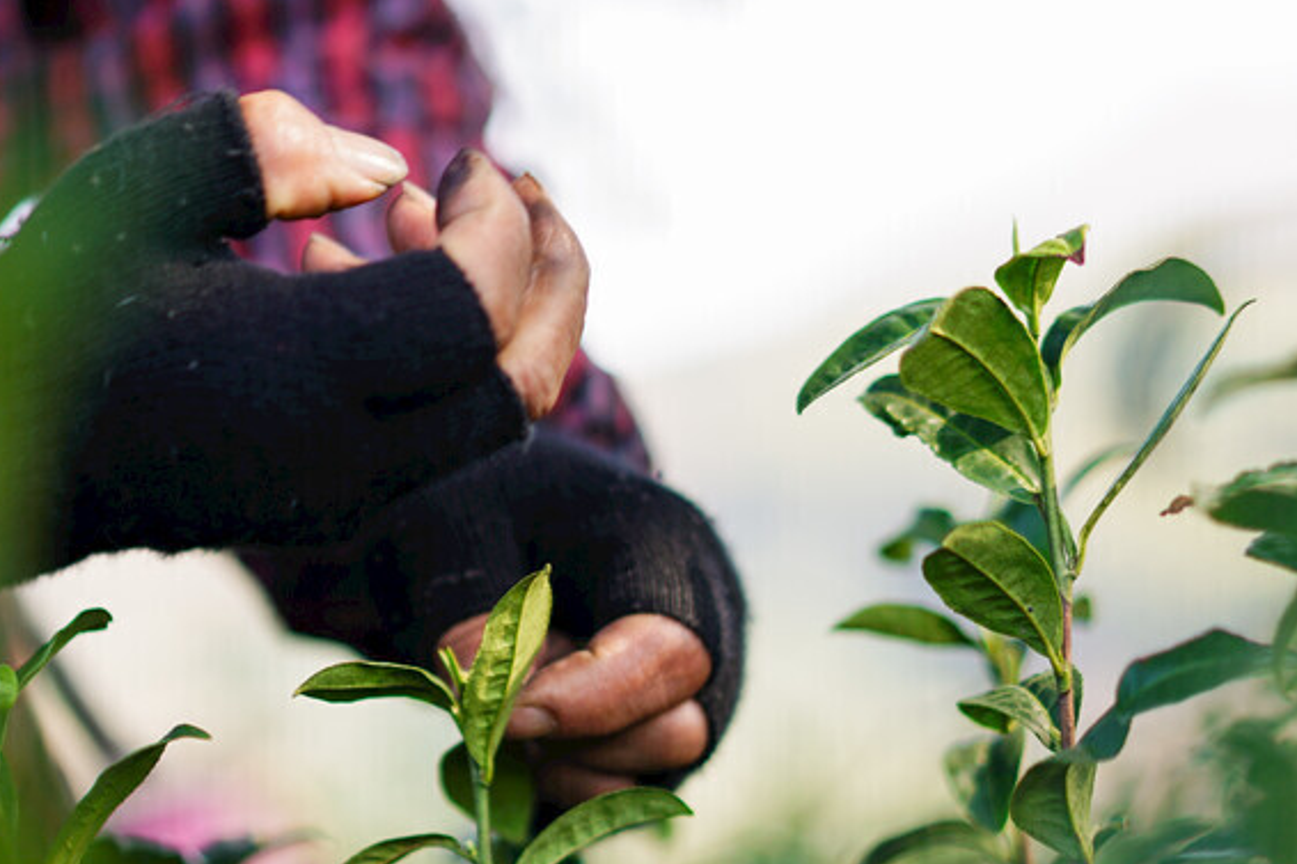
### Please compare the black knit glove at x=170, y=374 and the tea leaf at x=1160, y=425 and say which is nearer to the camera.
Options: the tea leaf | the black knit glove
the tea leaf

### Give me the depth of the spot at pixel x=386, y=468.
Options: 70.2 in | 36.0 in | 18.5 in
18.5 in

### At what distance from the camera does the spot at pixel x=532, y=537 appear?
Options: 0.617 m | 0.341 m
0.617 m

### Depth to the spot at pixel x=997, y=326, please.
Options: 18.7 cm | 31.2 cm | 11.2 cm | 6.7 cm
31.2 cm

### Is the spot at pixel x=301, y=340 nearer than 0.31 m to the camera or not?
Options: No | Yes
No

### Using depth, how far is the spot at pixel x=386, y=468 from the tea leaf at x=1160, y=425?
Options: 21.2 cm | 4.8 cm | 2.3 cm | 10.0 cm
21.2 cm

